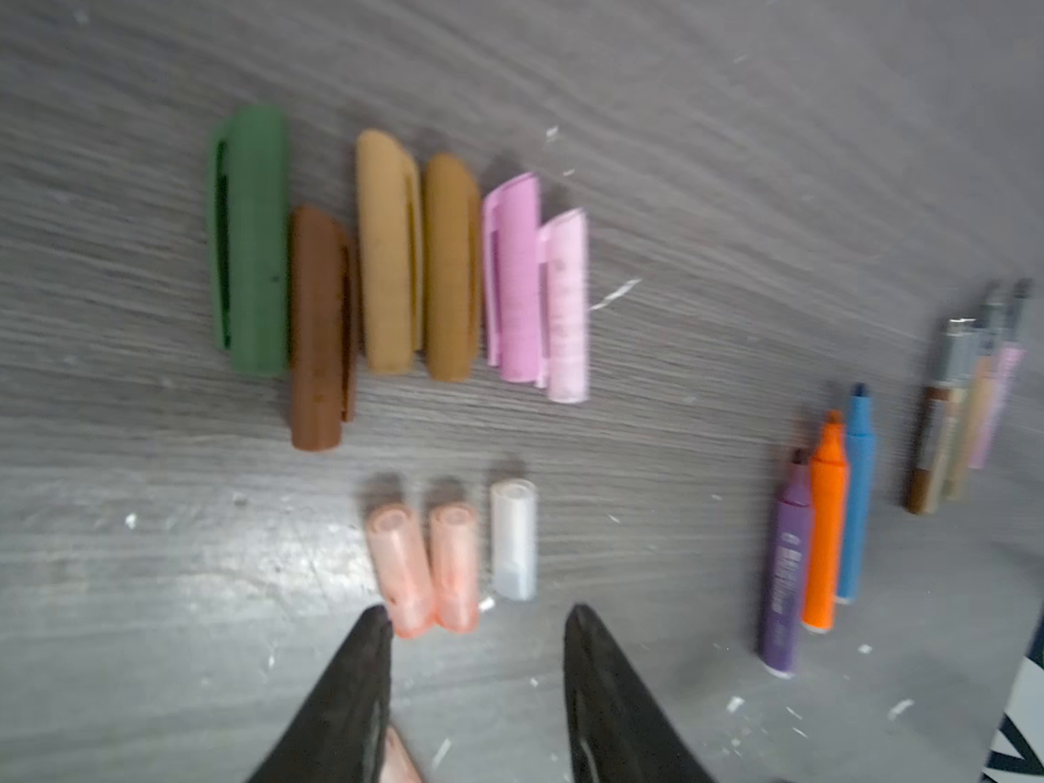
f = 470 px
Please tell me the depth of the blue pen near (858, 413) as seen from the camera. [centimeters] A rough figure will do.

24 centimeters

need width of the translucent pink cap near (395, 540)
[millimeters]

15 millimeters

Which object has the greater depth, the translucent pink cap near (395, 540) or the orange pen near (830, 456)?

the orange pen

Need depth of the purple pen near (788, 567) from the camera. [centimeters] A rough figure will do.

24 centimeters

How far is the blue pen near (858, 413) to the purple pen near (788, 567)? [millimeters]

83 millimeters

